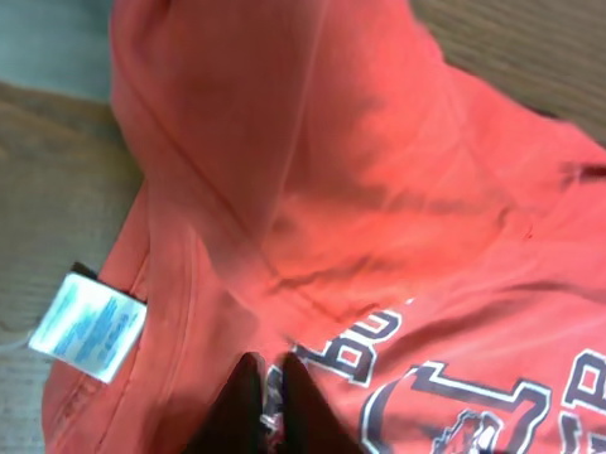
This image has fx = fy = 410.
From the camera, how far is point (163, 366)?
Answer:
about 16.9 cm
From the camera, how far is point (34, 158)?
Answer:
about 15.3 cm
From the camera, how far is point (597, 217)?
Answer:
about 24.1 cm
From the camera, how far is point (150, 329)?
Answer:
about 16.7 cm
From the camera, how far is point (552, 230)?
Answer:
about 22.9 cm
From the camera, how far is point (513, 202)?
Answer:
about 21.3 cm
